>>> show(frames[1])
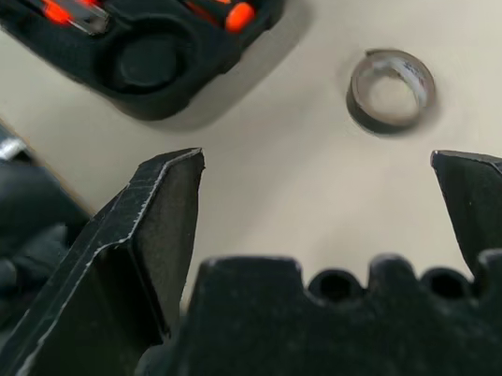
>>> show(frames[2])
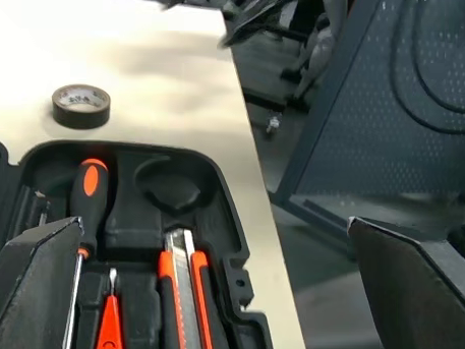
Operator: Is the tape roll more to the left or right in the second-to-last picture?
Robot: right
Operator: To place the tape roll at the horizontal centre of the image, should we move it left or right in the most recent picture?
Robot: right
